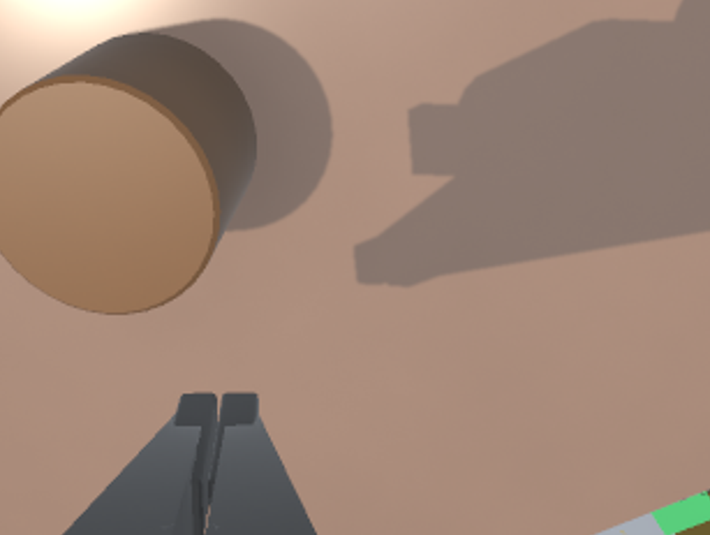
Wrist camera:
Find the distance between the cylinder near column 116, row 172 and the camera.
16.0 centimetres
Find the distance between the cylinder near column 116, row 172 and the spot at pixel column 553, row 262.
10.4 centimetres
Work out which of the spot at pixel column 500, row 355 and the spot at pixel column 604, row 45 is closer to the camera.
The spot at pixel column 604, row 45
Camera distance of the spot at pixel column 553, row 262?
20.9 centimetres
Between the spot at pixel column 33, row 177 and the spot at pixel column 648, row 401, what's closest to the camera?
The spot at pixel column 33, row 177
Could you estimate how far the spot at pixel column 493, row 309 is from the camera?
21.5 centimetres
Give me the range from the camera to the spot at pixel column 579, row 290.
21.1 centimetres
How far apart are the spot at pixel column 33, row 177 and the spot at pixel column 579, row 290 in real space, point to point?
12.5 centimetres
